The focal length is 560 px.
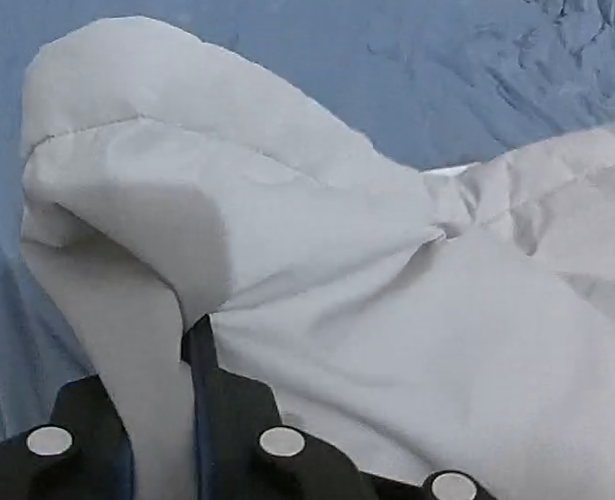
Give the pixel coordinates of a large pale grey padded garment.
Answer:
[480, 273]

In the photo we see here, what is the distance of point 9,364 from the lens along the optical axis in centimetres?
40.0

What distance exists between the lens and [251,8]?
3.043ft

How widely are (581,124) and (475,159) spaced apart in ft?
0.808

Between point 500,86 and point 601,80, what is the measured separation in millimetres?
250

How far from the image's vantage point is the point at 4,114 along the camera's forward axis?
0.641m

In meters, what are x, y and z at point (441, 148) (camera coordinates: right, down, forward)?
(0.175, -0.125, 0.699)

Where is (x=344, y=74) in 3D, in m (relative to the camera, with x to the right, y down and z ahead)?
(0.062, -0.255, 0.799)

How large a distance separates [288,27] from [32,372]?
701mm

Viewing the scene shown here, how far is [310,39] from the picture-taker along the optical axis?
86.3 centimetres

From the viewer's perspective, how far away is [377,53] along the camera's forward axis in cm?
85.7

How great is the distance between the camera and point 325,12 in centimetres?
94.3

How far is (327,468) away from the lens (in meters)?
0.078

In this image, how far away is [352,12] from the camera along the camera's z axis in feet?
3.127

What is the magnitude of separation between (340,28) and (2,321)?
0.728 metres
